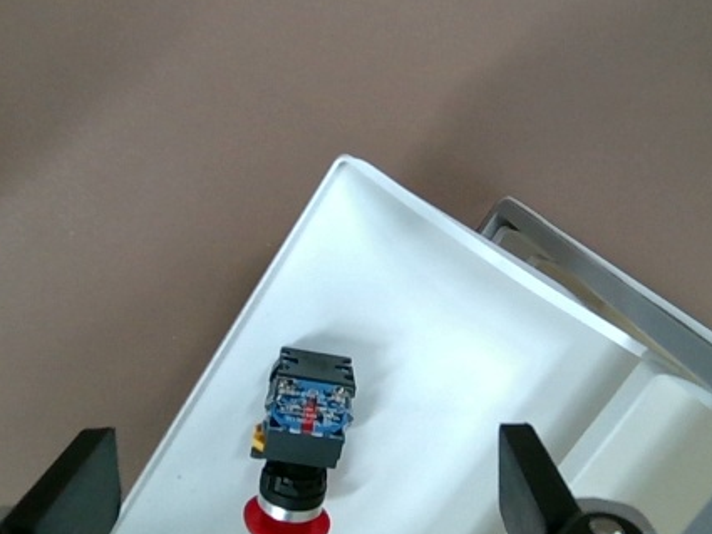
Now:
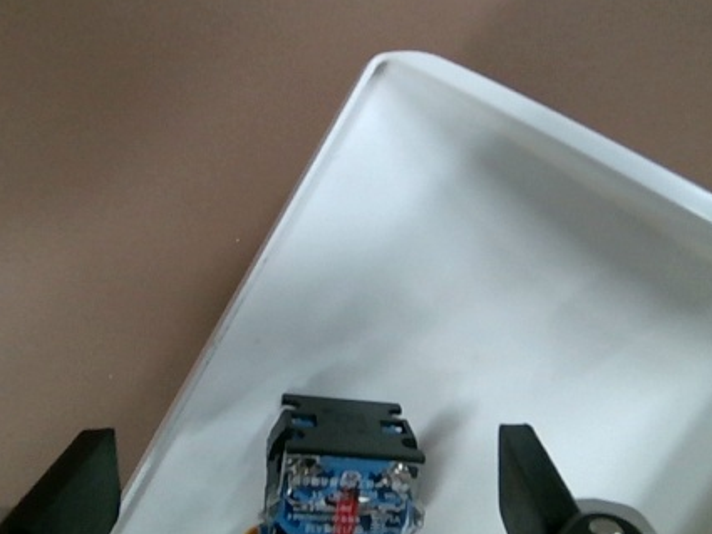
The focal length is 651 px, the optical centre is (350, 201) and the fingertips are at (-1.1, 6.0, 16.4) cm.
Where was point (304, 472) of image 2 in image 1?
[287, 387]
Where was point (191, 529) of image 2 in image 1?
[226, 424]
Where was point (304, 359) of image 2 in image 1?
[294, 328]
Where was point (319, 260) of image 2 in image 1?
[304, 274]
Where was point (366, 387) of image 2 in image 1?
[331, 346]
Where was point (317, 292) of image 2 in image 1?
[302, 292]
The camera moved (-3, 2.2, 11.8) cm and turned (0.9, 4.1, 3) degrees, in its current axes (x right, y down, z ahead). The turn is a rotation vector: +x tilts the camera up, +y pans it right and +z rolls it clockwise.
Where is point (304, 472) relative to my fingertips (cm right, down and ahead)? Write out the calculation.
Match in image 1: (287, 387)
Lens distortion: small
Corrected for the turn = (287, 387) rotated by (-0.9, -4.1, -3) degrees = (249, 404)
Parallax in y = 404 - 472 = -68 px
Pixels from centre = 404 - 201 = 203 px
Depth = (focal length · move down - pixels from centre · move ahead) / parallax = (651 · 2.2 - 203 · 11.8) / (-68) = (1432.2 - 2395.4) / (-68) = -963.2 / (-68) = 14.2 cm
Right of the camera = (x - centre x) · depth / focal length = (304 - 350) · 14.2 / 651 = -1.0 cm
Down from the camera = (y - centre y) · depth / focal length = (472 - 201) · 14.2 / 651 = 5.9 cm
From the fingertips = (right, down, depth) - fingertips = (-1.0, 5.9, 14.2) - (-1.1, 6.0, 16.4) = (0.1, -0.1, -2.2) cm
Would the fingertips close on that exact spot? yes
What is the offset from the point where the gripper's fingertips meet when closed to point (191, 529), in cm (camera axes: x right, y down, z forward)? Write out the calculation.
Match in image 1: (226, 424)
Lens distortion: small
Corrected for the turn = (226, 424) rotated by (-0.9, -4.1, -3) degrees = (189, 447)
Parallax in y = 447 - 529 = -82 px
Pixels from centre = 447 - 201 = 246 px
Depth = (focal length · move down - pixels from centre · move ahead) / parallax = (651 · 2.2 - 246 · 11.8) / (-82) = (1432.2 - 2902.8) / (-82) = -1470.6 / (-82) = 17.9 cm
Right of the camera = (x - centre x) · depth / focal length = (191 - 350) · 17.9 / 651 = -4.4 cm
Down from the camera = (y - centre y) · depth / focal length = (529 - 201) · 17.9 / 651 = 9.0 cm
From the fingertips = (right, down, depth) - fingertips = (-4.4, 9.0, 17.9) - (-1.1, 6.0, 16.4) = (-3.3, 3.0, 1.5) cm
Would the fingertips close on that exact spot? no
